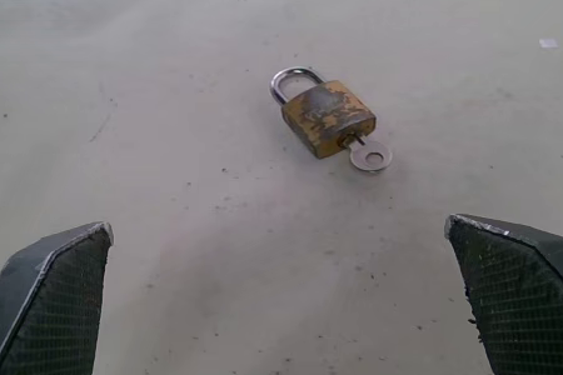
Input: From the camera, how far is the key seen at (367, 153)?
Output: 0.16 m, roughly.
